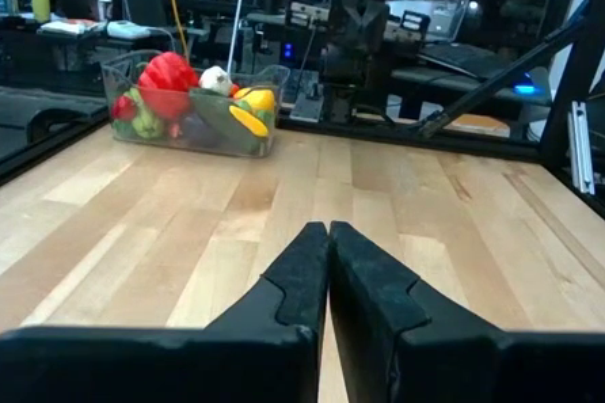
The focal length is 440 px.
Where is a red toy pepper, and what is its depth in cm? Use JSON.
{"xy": [168, 75], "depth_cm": 60.9}
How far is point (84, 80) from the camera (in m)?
3.504
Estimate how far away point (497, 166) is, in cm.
69.6
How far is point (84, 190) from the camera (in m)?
0.480
